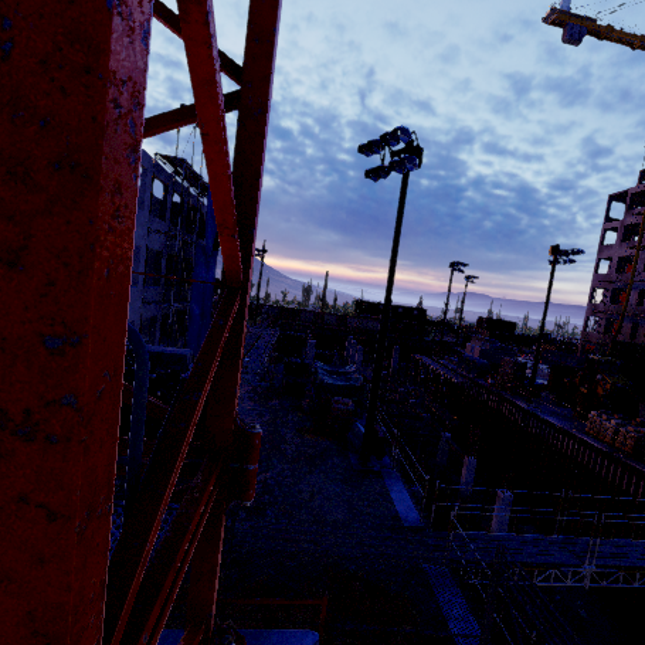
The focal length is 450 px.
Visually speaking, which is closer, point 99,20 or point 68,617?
point 99,20

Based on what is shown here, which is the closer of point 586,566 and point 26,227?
point 26,227

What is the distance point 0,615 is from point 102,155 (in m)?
0.78

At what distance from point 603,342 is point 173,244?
174 ft

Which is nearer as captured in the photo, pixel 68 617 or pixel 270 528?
pixel 68 617

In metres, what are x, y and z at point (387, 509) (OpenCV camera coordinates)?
(1.97, 5.56, 12.94)

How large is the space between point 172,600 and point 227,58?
301cm

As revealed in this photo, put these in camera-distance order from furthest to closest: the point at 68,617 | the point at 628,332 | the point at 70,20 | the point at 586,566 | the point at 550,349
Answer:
the point at 550,349, the point at 628,332, the point at 586,566, the point at 68,617, the point at 70,20

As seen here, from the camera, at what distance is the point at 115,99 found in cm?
79

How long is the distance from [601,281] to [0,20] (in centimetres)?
6682

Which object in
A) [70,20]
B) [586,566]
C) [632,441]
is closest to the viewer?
[70,20]

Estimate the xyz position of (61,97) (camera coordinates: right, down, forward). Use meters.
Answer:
(-0.38, -0.33, 0.75)

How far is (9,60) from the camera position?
74cm

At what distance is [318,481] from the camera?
1448 centimetres

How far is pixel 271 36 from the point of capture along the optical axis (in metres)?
2.98

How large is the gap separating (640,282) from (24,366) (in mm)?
63480

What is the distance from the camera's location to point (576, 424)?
957 inches

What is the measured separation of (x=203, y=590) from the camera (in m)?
3.23

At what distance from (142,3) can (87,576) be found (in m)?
1.03

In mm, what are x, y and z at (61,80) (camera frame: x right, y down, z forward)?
(-379, -355, 745)

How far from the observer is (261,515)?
1195cm

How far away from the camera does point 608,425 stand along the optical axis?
22.5 metres

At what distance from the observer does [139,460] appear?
5.35ft
